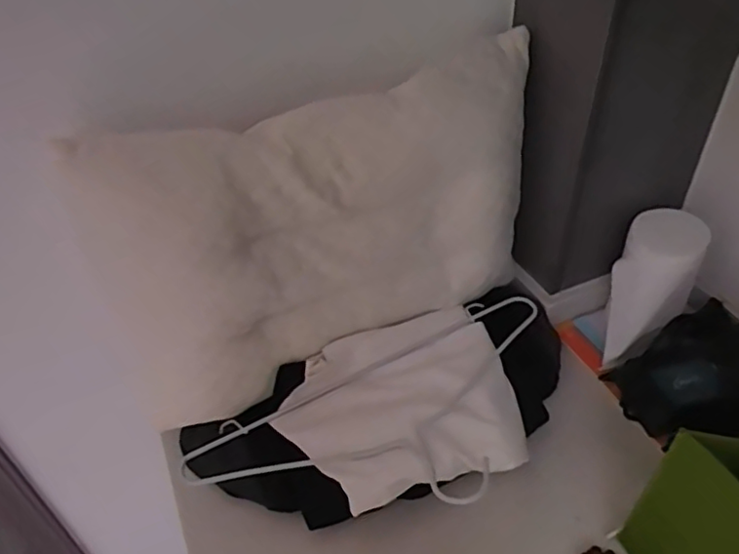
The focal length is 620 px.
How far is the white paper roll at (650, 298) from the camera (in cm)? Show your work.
Opposite edges: (676, 209), (610, 368)
Real size: about 21.0 cm
Apparent size = sqrt((676 - 610)^2 + (368 - 209)^2) = 172 px
Distance = focal length * real size / apparent size = 620 * 21.0 / 172 = 75.7 cm
